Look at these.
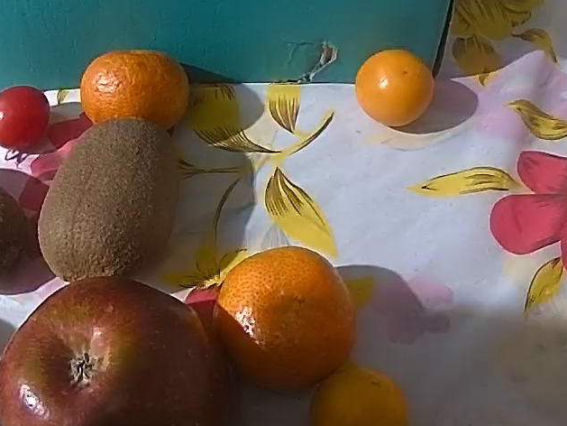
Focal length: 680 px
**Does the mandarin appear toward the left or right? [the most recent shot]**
right

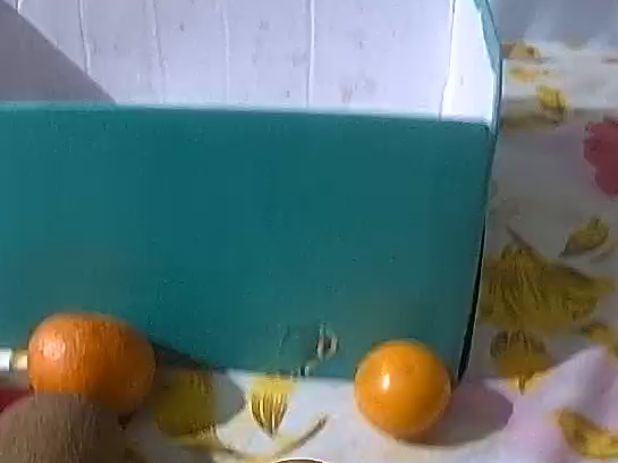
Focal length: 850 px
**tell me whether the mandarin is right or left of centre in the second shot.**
left

